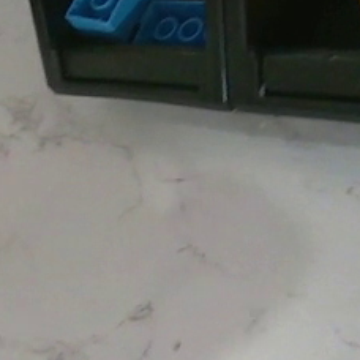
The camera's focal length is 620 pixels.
* **closer: the point at (128, 289) or the point at (351, 108):** point at (351, 108)
* **viewer distance to the point at (24, 261) (millimeters):** 348
* **camera-to-point at (103, 258) distance (millimeters):** 323
